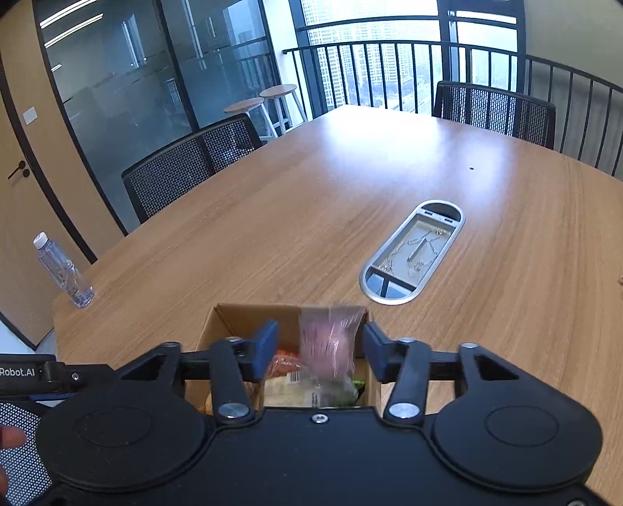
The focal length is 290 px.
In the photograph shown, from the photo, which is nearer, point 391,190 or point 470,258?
point 470,258

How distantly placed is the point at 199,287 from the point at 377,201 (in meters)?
0.351

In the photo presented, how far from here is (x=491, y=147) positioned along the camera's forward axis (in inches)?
25.06

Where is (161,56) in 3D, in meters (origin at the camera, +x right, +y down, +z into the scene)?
(-1.060, -1.353, 1.383)

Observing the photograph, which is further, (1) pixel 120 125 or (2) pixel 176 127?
(2) pixel 176 127

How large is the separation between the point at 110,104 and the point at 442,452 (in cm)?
210.4

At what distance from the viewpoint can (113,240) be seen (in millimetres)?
1646

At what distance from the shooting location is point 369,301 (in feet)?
1.233

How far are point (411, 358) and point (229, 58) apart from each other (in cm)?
241.4

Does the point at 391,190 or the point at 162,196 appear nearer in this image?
the point at 391,190

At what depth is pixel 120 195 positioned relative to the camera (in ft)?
5.284

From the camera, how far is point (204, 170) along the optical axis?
33.49 inches

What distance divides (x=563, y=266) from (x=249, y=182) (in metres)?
0.678

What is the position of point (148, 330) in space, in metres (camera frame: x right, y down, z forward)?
(-0.271, 0.115, 0.393)

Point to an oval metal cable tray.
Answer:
[414,251]

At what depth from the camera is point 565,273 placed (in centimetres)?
33.2

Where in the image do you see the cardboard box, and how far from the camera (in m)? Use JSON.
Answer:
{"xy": [237, 317], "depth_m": 0.284}

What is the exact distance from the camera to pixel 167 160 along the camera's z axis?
773 millimetres

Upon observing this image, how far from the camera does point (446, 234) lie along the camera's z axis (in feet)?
1.442
